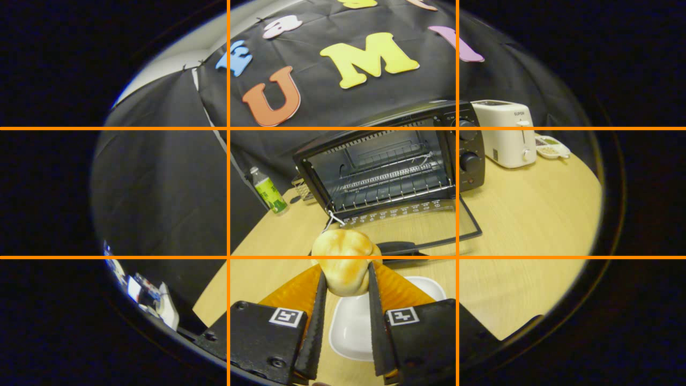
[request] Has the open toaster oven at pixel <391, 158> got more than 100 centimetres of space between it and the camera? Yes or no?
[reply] No
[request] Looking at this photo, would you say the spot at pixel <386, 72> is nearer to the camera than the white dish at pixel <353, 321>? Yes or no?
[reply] No
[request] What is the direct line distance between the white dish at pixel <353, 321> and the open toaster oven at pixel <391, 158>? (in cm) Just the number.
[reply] 44.1
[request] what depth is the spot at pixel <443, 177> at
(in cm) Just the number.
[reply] 31.3
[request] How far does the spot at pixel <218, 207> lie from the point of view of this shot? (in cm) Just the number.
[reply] 69.3
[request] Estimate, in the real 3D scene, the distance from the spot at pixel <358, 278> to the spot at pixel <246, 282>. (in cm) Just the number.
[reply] 34.0
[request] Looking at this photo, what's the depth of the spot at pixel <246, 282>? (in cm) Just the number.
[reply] 30.9
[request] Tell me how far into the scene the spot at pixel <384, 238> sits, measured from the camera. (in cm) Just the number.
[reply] 29.2
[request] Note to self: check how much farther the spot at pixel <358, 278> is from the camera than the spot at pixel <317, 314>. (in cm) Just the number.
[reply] 4.8
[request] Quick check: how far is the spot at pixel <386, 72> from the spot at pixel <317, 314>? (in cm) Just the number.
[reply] 77.5
